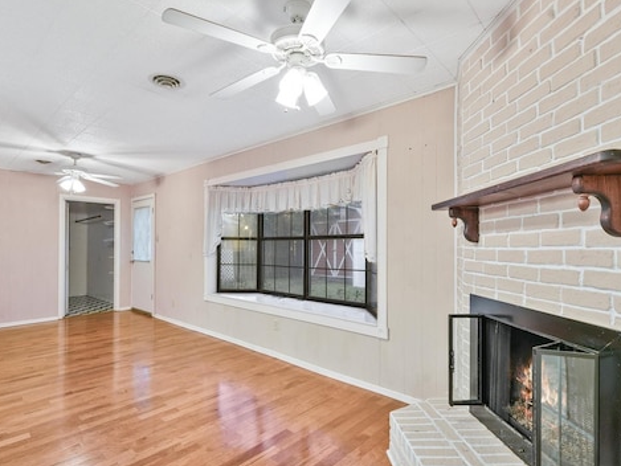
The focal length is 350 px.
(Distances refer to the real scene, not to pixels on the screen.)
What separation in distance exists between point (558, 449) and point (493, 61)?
1889 mm

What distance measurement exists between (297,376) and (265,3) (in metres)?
2.87

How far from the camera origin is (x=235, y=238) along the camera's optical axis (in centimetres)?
488

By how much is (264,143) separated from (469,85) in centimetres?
230

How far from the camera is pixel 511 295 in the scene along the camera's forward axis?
1.73 m

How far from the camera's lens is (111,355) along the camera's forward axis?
3.77 meters

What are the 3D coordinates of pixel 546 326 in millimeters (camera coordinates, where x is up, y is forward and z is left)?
(-403, 1494, -1011)

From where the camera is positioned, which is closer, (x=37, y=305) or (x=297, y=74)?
(x=297, y=74)

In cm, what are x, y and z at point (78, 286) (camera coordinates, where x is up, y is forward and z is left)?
(-125, 802, 536)

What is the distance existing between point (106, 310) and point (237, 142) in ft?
14.3

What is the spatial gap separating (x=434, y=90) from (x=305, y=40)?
1437mm

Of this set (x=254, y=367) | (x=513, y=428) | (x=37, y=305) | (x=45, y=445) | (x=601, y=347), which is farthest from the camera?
(x=37, y=305)

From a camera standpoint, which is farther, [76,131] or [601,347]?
[76,131]

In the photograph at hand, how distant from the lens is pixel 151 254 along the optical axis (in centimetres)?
580

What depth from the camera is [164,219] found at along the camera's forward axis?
18.2 feet

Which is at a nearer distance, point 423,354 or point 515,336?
point 515,336

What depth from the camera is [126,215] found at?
6373 mm

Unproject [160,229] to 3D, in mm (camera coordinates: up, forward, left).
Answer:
(43, 5629, 2411)

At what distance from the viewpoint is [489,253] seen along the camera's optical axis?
1.94 metres

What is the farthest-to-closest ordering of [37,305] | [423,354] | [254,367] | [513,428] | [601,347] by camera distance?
[37,305] > [254,367] > [423,354] > [513,428] > [601,347]

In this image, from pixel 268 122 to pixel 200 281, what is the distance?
2509 millimetres

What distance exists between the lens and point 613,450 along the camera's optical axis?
1160 millimetres

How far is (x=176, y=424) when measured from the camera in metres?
2.34
